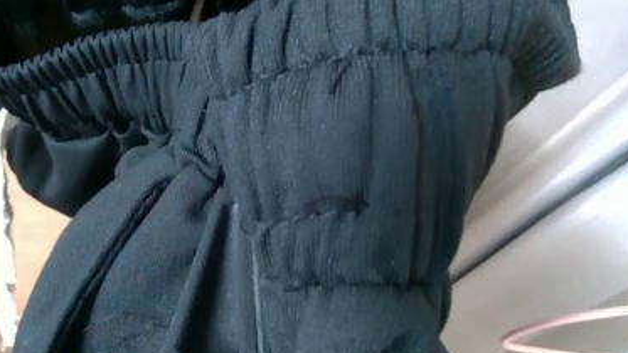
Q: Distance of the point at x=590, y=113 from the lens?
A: 0.712 m
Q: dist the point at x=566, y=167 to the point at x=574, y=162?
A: 0.013 m
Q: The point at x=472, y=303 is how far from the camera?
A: 0.935 m
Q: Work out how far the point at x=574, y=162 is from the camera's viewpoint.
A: 0.743 m
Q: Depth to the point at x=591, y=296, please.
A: 0.760 m
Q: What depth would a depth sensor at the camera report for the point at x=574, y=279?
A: 0.779 m
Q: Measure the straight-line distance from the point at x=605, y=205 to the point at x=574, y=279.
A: 0.113 m
